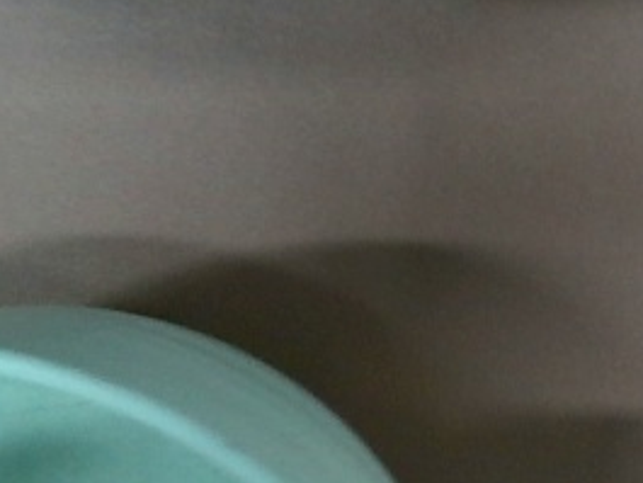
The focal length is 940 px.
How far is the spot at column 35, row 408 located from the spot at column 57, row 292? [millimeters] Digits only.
22
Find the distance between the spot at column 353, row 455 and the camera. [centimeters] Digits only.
14
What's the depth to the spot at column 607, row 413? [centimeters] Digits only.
17
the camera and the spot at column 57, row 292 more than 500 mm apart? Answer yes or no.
no
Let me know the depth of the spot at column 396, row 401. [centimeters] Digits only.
18
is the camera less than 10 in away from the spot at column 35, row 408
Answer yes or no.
yes
